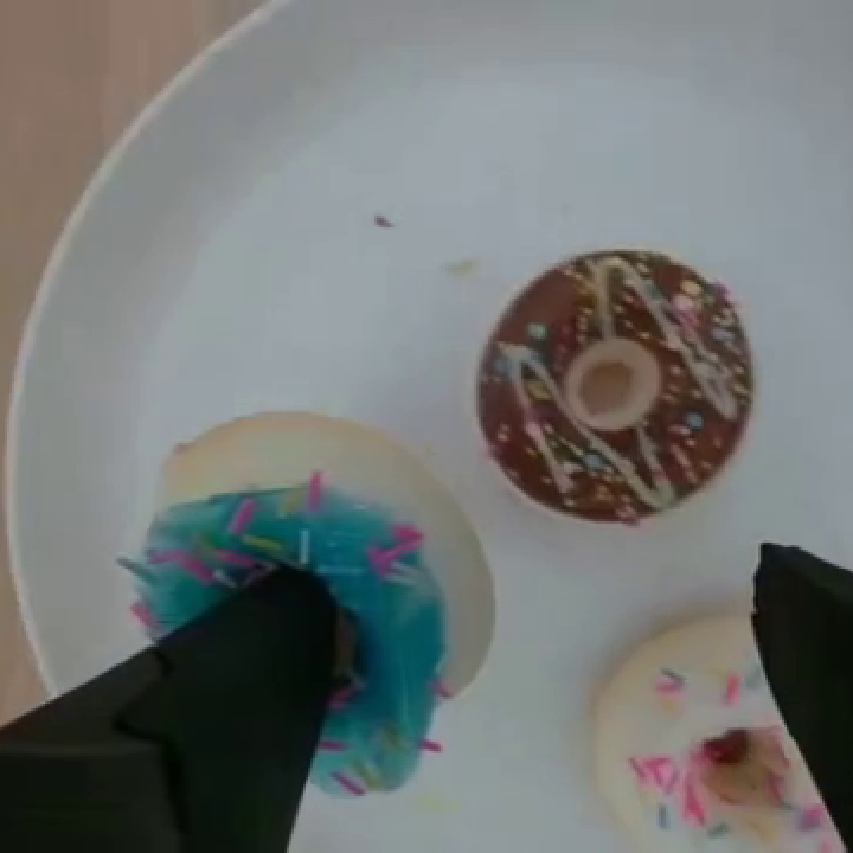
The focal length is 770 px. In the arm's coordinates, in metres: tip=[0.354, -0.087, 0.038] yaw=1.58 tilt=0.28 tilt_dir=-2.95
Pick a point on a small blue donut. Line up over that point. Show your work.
Small blue donut: pixel (311, 529)
Going straight down, the gripper lands at: (532, 518)
Offset right in the image ≈ -0.027 m
Offset up in the image ≈ 0.009 m
Image right, in the arm's axes = (cos(yaw), sin(yaw)) = (cos(1.58), sin(1.58)) = (-0.009, 1.000)
Image up, in the arm's axes = (-sin(yaw), cos(yaw)) = (-1.000, -0.009)
Move = offset right × image right + offset up × image up = -0.027 × (-0.009, 1.000) + 0.009 × (-1.000, -0.009) = (-0.009, -0.027) m
New position = tip + move = (0.354, -0.087) + (-0.009, -0.027) = (0.345, -0.114) m
Distance to move = √((-0.009)² + (-0.027)²) = 0.028 m
Already lined up (within 0.02 m)? 0.028 ≥ 0.02, so no
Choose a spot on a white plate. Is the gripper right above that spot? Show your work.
White plate: pixel (771, 138)
Going straight down, the gripper lands at: (532, 518)
Offset right in the image ≈ 0.042 m
Offset up in the image ≈ 0.069 m
Image right, in the arm's axes = (cos(yaw), sin(yaw)) = (cos(1.58), sin(1.58)) = (-0.009, 1.000)
Image up, in the arm's axes = (-sin(yaw), cos(yaw)) = (-1.000, -0.009)
Move = offset right × image right + offset up × image up = 0.042 × (-0.009, 1.000) + 0.069 × (-1.000, -0.009) = (-0.069, 0.041) m
New position = tip + move = (0.354, -0.087) + (-0.069, 0.041) = (0.285, -0.046) m
Distance to move = √((-0.069)² + 0.041²) = 0.080 m
Lined up (within 0.02 m)? 0.080 ≥ 0.02, so no
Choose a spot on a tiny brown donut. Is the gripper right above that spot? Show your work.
Tiny brown donut: pixel (617, 354)
Going straight down, the gripper lands at: (532, 518)
Offset right in the image ≈ 0.013 m
Offset up in the image ≈ 0.031 m
Image right, in the arm's axes = (cos(yaw), sin(yaw)) = (cos(1.58), sin(1.58)) = (-0.009, 1.000)
Image up, in the arm's axes = (-sin(yaw), cos(yaw)) = (-1.000, -0.009)
Move = offset right × image right + offset up × image up = 0.013 × (-0.009, 1.000) + 0.031 × (-1.000, -0.009) = (-0.031, 0.013) m
New position = tip + move = (0.354, -0.087) + (-0.031, 0.013) = (0.323, -0.074) m
Distance to move = √((-0.031)² + 0.013²) = 0.034 m
Lined up (within 0.02 m)? 0.034 ≥ 0.02, so no
